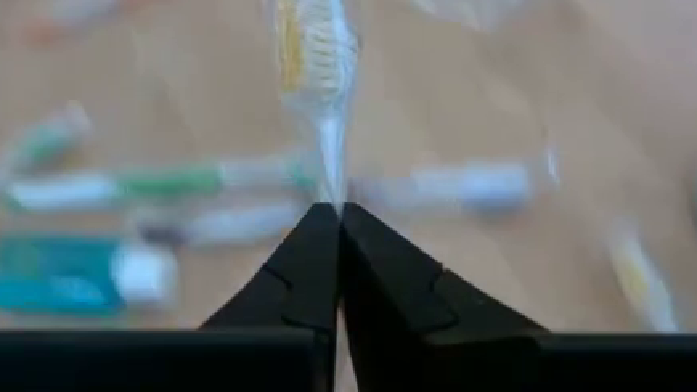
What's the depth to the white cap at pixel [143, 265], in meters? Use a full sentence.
The white cap at pixel [143, 265] appears at a camera distance of 0.235 meters.
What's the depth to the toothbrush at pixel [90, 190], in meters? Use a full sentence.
The toothbrush at pixel [90, 190] appears at a camera distance of 0.287 meters.
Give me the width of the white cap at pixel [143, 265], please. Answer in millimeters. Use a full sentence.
The true width of the white cap at pixel [143, 265] is 30 millimeters.
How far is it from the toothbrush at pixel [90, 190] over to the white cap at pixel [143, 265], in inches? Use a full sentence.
Taking depth into account, the toothbrush at pixel [90, 190] and the white cap at pixel [143, 265] are 2.9 inches apart.
